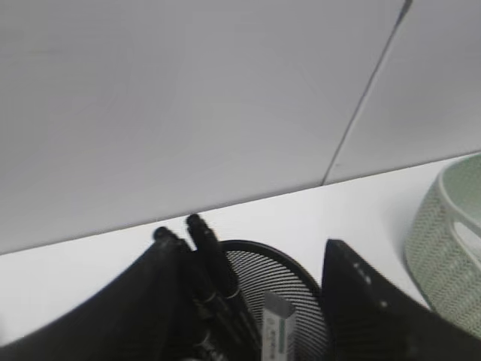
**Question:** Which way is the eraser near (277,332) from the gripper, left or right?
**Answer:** Right

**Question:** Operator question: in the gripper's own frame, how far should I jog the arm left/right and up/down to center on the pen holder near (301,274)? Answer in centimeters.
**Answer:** 2.8cm right, then 4.2cm down

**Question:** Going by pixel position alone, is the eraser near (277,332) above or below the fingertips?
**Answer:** Below

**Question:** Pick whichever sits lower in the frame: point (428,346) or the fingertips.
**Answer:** Point (428,346)

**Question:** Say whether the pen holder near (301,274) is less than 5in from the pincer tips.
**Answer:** Yes

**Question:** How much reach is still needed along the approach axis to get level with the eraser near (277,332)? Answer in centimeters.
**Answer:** 3.5cm

